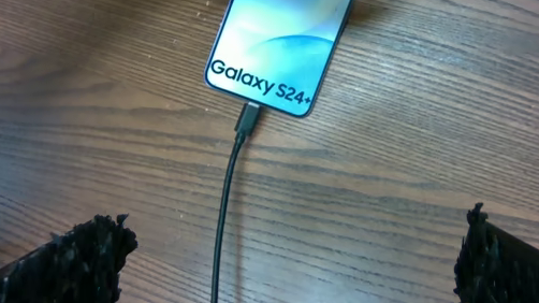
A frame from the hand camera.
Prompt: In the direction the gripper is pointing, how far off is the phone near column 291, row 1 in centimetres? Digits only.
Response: 17.7

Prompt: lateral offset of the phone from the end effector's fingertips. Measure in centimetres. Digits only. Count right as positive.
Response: -0.5

